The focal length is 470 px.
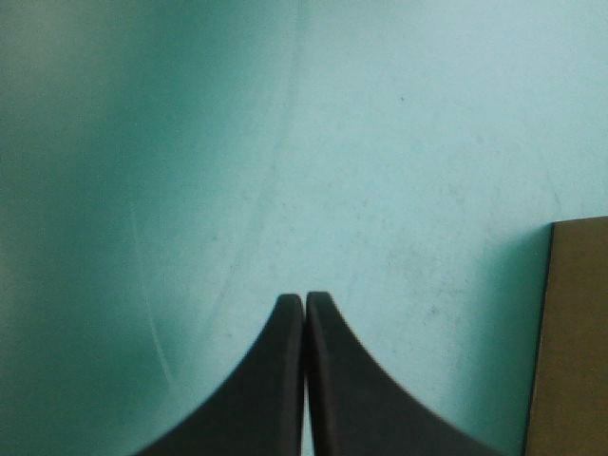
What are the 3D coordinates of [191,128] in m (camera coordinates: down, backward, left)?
(-0.044, -0.275, 0.063)

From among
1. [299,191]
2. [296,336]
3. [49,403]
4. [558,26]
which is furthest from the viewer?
[558,26]

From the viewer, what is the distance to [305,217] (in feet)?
0.940

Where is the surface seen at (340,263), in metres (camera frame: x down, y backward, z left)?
(0.036, -0.287, -0.025)

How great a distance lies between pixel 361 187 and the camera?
0.308 m

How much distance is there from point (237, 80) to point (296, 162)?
0.064m

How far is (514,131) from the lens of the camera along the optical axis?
1.232 ft

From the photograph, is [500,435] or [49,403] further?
[500,435]

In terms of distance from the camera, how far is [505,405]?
303 millimetres

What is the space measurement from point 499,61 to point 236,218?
26.7cm

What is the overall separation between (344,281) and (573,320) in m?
0.155

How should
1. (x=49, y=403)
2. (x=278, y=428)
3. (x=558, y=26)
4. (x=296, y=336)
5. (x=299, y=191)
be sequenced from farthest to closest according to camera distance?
(x=558, y=26), (x=299, y=191), (x=49, y=403), (x=296, y=336), (x=278, y=428)

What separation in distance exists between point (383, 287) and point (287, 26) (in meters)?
0.186

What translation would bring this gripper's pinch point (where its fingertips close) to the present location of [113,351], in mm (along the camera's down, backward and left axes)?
(39, -109, 92)

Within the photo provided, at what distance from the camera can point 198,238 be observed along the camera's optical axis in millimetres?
258

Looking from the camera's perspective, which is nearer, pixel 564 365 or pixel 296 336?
pixel 296 336

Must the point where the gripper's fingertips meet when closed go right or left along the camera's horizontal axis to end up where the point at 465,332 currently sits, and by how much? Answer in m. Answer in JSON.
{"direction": "right", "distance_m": 0.106}

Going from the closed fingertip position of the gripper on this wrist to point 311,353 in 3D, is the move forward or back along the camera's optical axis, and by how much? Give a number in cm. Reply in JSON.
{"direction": "back", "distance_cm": 2.5}

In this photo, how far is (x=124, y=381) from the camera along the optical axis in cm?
22.7

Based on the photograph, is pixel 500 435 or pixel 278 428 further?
pixel 500 435

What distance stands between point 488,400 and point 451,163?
0.160 meters

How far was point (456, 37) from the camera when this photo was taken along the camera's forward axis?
380 millimetres

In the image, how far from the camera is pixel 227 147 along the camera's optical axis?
0.280m

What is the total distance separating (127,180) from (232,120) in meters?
0.072

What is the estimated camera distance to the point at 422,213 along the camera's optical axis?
1.051ft

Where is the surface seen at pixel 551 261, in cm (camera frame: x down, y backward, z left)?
(4.2, -34.5, -18.2)

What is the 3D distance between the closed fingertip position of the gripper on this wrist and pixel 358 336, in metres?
0.168
